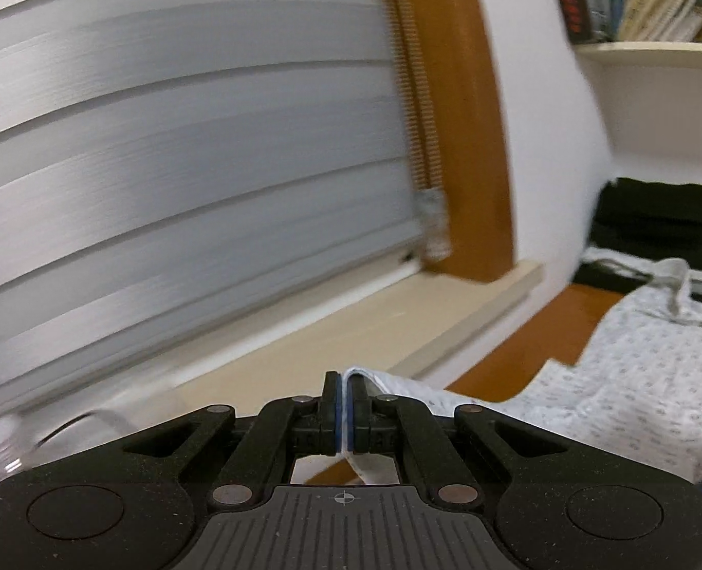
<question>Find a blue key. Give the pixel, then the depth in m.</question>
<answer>The camera can't see the blue key from here.</answer>
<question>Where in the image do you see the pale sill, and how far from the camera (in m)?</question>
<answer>(387, 326), 0.405 m</answer>
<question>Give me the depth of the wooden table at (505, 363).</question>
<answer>~0.481 m.</answer>
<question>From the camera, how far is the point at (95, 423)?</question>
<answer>~0.263 m.</answer>
